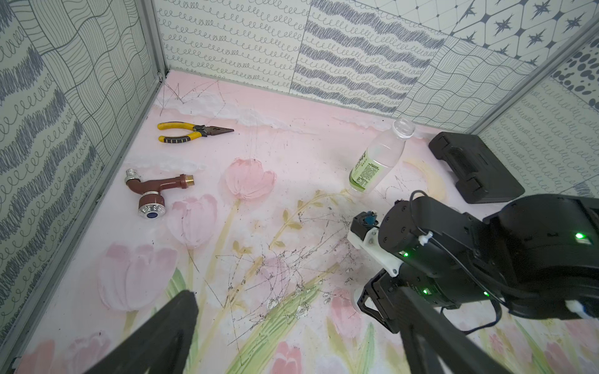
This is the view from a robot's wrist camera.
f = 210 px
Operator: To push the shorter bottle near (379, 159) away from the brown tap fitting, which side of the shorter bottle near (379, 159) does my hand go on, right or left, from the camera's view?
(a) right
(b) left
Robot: b
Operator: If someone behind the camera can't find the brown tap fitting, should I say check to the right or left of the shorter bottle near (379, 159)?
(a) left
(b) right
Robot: a
